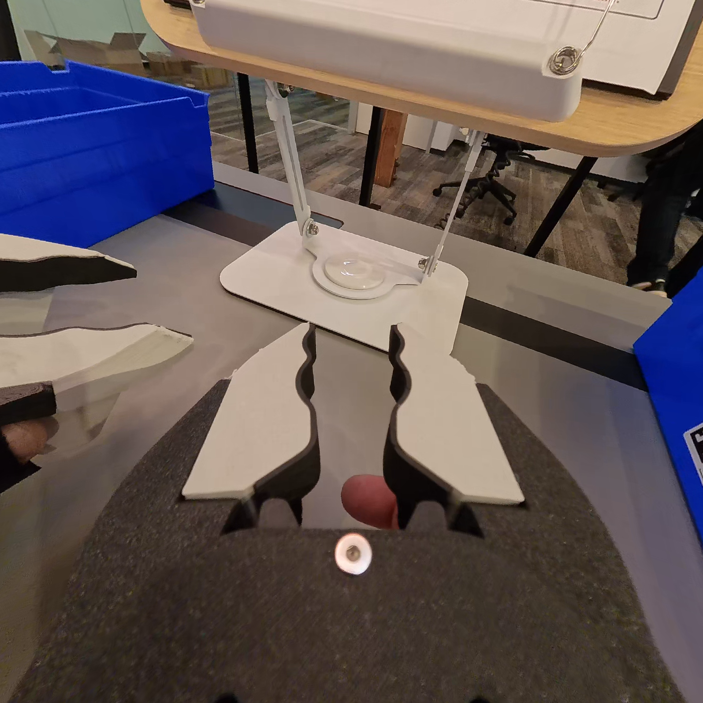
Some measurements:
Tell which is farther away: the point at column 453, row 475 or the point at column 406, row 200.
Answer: the point at column 406, row 200
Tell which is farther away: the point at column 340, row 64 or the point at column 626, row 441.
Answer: the point at column 626, row 441
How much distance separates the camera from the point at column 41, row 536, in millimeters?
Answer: 139mm
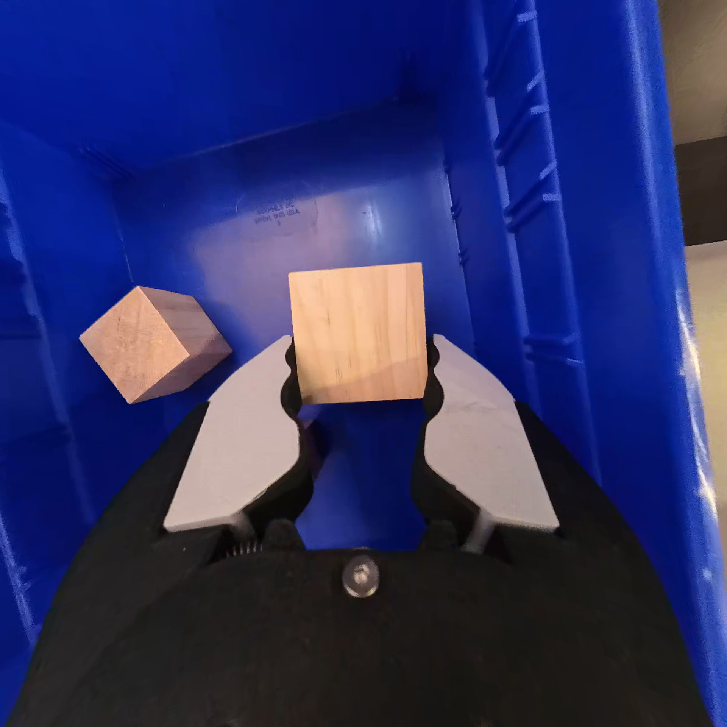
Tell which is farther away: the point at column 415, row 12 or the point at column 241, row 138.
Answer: the point at column 241, row 138
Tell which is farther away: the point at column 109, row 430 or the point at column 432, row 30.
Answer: the point at column 109, row 430
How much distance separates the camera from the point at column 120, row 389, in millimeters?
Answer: 139mm
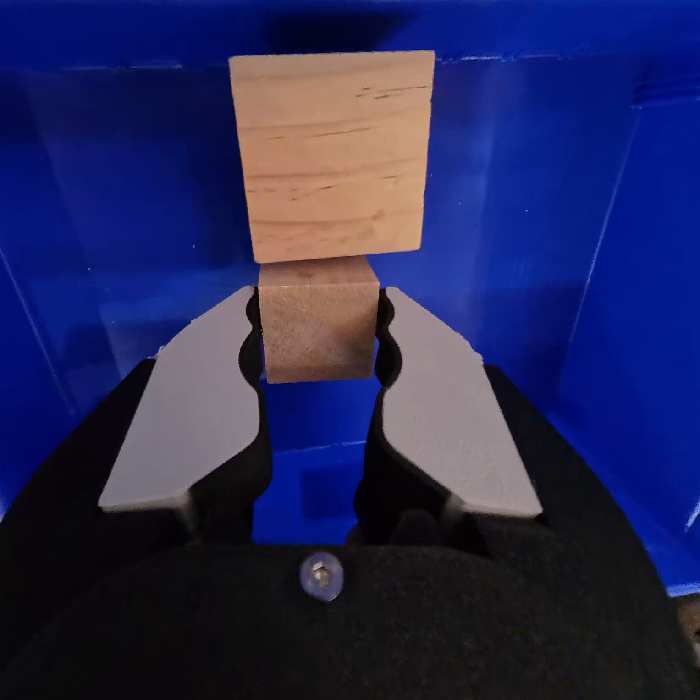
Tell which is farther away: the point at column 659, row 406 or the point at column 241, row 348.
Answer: the point at column 659, row 406
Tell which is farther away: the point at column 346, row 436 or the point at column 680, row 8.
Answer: the point at column 346, row 436
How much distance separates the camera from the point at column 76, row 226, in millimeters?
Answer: 131mm
